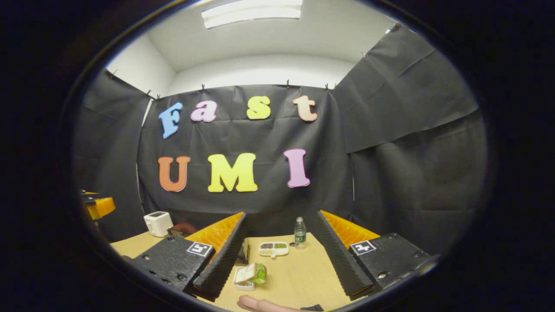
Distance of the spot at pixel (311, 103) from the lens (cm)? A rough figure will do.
About 118 centimeters
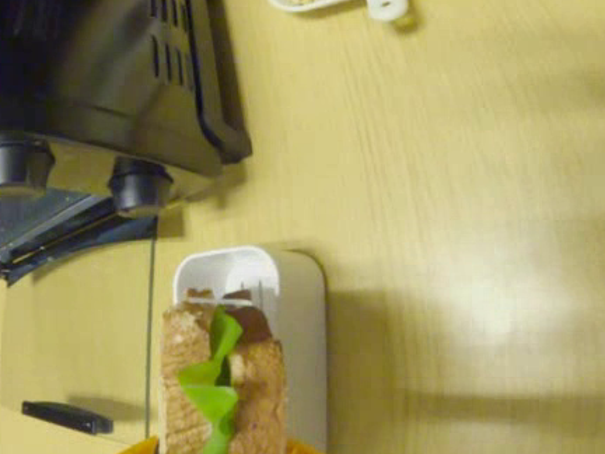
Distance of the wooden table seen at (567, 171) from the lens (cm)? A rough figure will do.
About 18 centimeters
